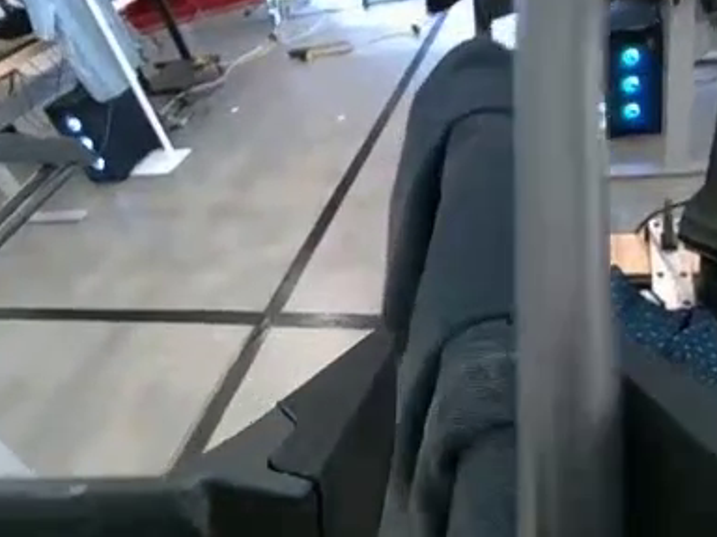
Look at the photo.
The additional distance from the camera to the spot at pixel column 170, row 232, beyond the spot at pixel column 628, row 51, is 0.8 metres.
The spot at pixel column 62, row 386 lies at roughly 2.4 metres from the camera.
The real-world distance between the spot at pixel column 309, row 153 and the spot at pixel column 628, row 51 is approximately 1.7 metres.
